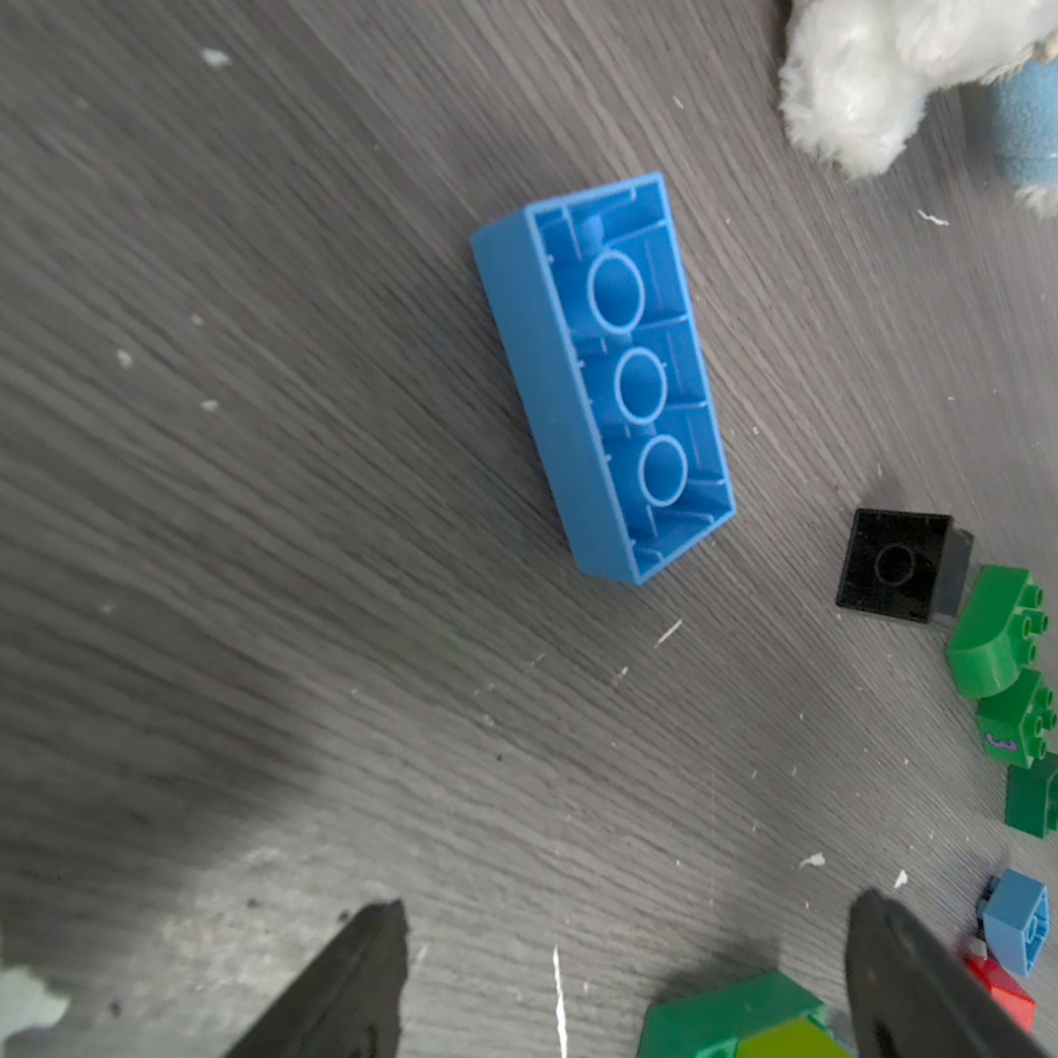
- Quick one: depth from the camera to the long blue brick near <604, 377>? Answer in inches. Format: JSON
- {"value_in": 4.7}
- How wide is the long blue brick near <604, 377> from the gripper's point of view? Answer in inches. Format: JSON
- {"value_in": 1.4}
